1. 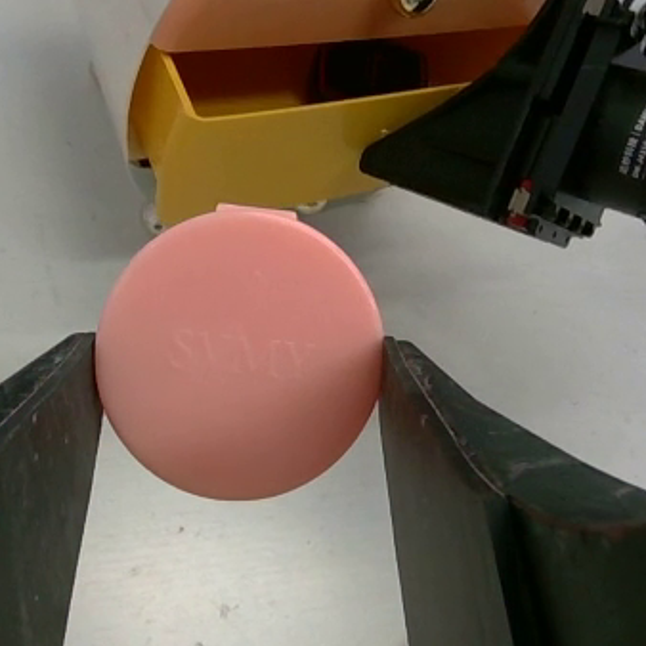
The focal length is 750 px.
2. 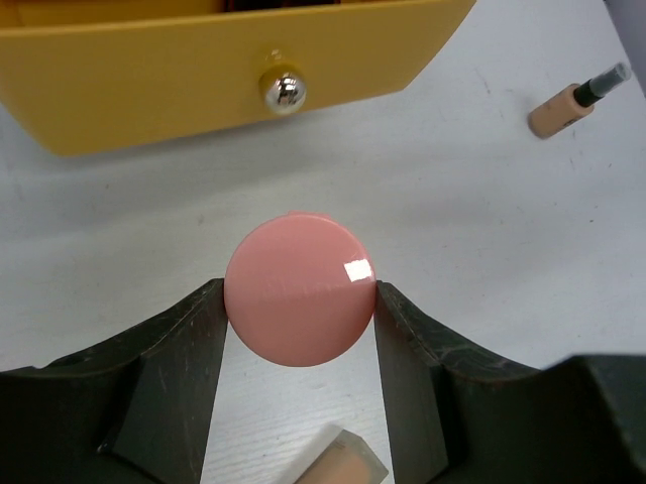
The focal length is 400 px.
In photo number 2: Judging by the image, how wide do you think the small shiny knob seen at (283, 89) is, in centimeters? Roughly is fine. My estimate is 2 centimetres.
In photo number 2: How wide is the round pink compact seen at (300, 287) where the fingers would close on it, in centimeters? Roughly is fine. Somewhere near 5 centimetres.
